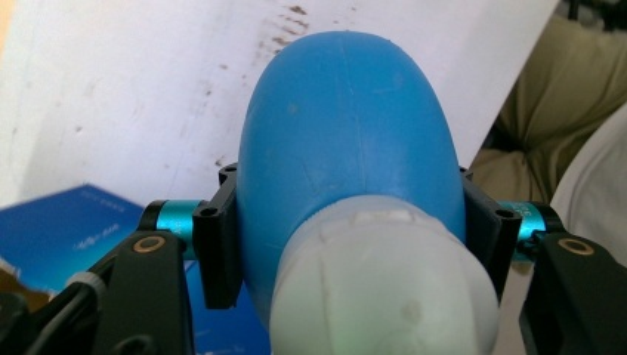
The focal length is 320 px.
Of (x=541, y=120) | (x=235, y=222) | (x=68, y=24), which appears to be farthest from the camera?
(x=541, y=120)

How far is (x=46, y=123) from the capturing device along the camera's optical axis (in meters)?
0.34

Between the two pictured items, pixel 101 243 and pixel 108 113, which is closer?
pixel 101 243

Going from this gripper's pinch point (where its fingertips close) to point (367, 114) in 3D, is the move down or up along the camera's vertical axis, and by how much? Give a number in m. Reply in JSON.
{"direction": "up", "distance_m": 0.023}

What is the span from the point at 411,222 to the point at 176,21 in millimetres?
349

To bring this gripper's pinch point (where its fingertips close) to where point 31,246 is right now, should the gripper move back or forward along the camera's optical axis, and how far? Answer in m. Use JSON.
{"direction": "forward", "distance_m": 0.121}

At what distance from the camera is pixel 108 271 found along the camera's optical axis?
0.07 metres

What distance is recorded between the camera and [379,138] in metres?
0.08

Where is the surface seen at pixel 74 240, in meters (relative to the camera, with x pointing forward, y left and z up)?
(0.260, 0.195, -0.051)

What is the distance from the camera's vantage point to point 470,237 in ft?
0.29

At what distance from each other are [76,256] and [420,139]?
275 mm

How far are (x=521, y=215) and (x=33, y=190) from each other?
0.46m

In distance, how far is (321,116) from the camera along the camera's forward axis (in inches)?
3.22

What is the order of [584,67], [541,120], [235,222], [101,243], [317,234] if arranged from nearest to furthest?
[317,234]
[235,222]
[101,243]
[584,67]
[541,120]

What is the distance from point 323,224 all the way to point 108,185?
1.228 ft

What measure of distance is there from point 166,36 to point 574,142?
1.826 ft

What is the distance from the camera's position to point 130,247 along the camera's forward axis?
0.07 meters

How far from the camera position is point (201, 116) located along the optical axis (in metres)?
0.34

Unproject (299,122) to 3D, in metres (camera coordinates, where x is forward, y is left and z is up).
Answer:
(0.082, 0.004, 0.014)

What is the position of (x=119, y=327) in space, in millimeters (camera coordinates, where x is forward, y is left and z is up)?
(51, 31, -24)

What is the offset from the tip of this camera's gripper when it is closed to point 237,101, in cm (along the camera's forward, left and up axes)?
(22.6, 9.0, 8.8)

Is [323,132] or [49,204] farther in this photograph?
[49,204]

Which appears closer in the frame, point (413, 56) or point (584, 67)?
point (413, 56)

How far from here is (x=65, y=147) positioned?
0.35 m

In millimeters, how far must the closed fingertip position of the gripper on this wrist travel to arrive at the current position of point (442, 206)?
39

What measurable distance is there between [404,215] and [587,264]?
0.04 meters

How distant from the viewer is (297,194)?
0.255 ft
